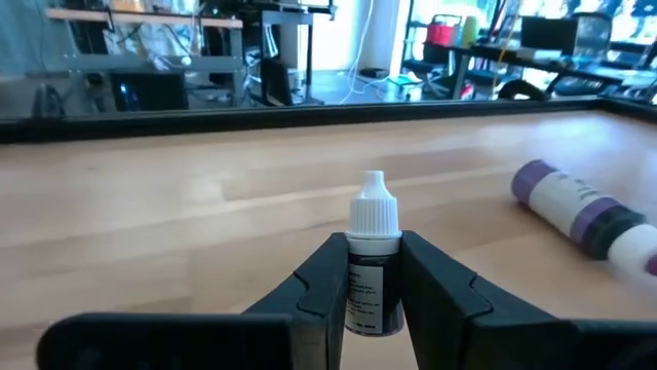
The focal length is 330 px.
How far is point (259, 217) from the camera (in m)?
0.196
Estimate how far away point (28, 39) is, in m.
2.573
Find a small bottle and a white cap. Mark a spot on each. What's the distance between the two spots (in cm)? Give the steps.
Small bottle: pixel (375, 315), depth ≈ 8.9 cm
White cap: pixel (373, 212), depth ≈ 9.3 cm
Offset in the image plane ≈ 2.7 cm
Depth offset = 9.3 − 8.9 = 0.4 cm
Straight-line distance = √(offset in the image plane² + depth offset²) = √(2.7² + 0.4²) = 2.7 cm
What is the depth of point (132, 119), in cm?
31.1
